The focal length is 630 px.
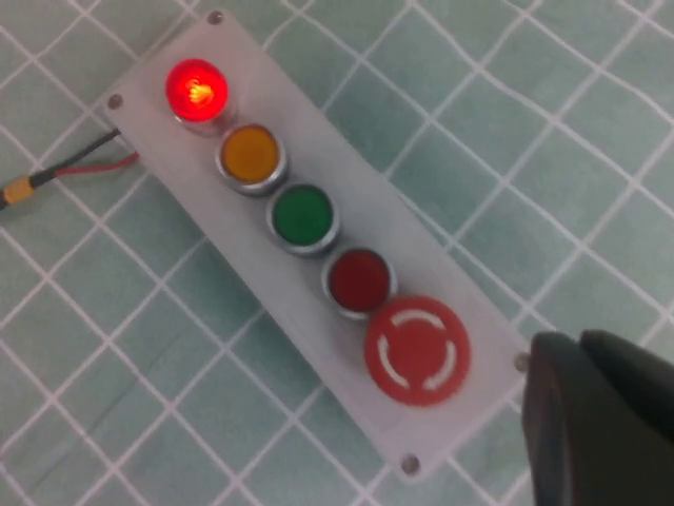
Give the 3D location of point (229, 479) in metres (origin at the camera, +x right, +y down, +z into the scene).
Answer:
(-0.049, 0.108, 0.314)

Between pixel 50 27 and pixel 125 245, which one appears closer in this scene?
pixel 125 245

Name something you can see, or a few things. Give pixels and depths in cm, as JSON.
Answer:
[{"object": "mushroom button", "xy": [417, 350], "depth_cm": 23.5}]

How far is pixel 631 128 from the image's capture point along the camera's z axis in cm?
32.6

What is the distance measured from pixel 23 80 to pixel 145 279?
14.0 centimetres

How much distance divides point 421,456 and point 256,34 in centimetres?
24.3

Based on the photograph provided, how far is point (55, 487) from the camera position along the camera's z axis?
1.051 feet

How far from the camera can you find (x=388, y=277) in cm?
24.8

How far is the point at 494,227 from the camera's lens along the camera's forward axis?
324 millimetres

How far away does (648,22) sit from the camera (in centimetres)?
34.0

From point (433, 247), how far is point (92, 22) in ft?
0.812

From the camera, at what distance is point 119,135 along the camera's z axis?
35.4cm

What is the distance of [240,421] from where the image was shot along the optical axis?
12.55 inches

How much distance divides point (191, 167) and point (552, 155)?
0.181 m

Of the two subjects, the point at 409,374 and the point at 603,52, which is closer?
the point at 409,374

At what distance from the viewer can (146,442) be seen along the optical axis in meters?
0.321

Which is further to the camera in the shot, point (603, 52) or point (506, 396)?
point (603, 52)

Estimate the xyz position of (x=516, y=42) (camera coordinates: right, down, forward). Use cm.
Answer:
(10.0, -11.6, 34.2)
